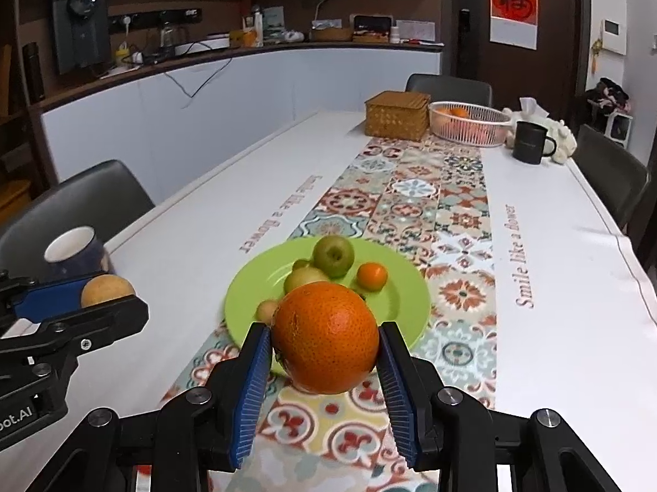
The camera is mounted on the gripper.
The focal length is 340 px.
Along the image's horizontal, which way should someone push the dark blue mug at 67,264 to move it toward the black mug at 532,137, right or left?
right
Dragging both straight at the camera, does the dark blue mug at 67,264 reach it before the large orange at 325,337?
no
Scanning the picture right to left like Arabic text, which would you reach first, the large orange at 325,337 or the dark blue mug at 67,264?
the large orange
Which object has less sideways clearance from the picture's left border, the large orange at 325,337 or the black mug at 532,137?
the large orange
